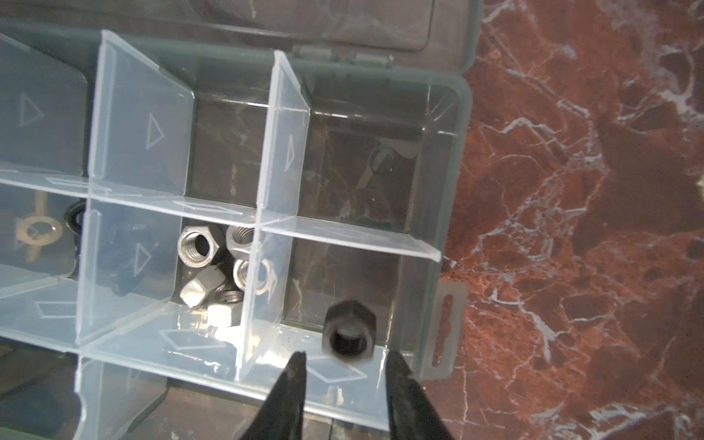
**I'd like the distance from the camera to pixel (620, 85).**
That's 13.6 cm.

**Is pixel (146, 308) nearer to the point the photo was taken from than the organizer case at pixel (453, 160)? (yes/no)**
no

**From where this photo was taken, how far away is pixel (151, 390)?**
15.5 cm.

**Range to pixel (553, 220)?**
Close to 14.4 cm.

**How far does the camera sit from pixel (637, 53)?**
Around 13.4 cm.

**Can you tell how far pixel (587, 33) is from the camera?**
I'd say 13.5 cm.

